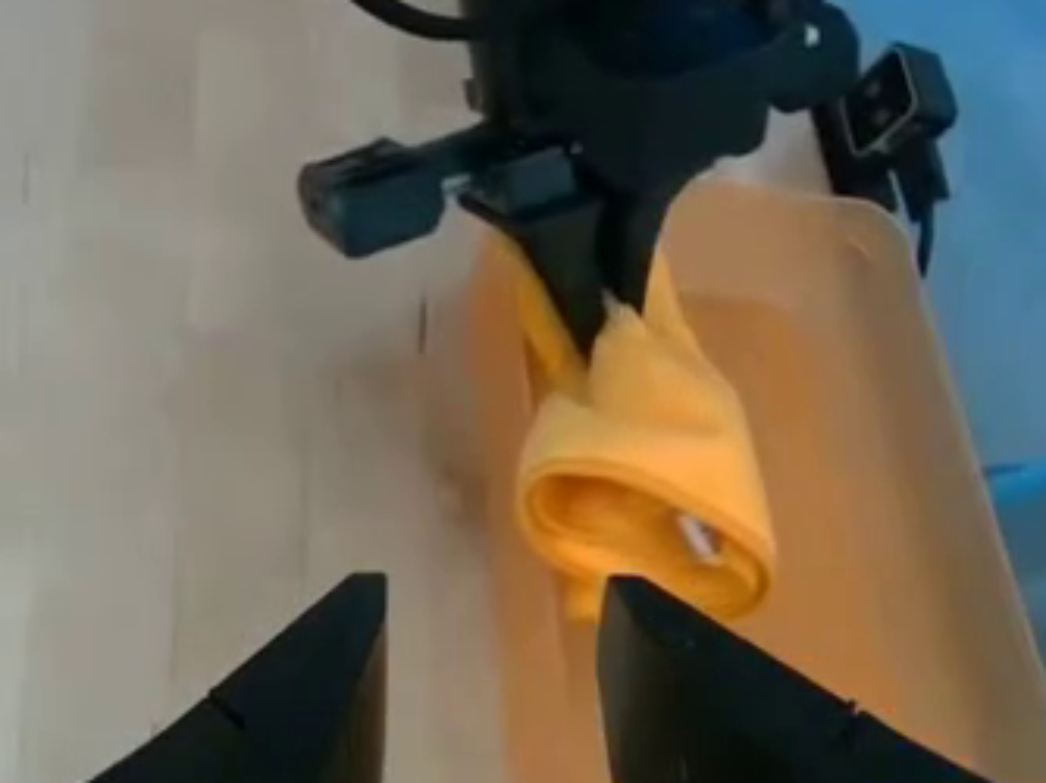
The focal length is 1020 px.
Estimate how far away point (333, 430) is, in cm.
40.0
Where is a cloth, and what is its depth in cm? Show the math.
Location: (640, 499)
Opposite edges: (525, 442), (751, 436)
Size in pixels = √((751 − 525)² + (442 − 436)²) = 226 px
True size ≈ 7.7 cm
Depth = focal length × true size / size in pixels = 1020 × 7.7 / 226 = 34.8 cm
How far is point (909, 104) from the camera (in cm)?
50.8
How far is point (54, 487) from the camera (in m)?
0.362
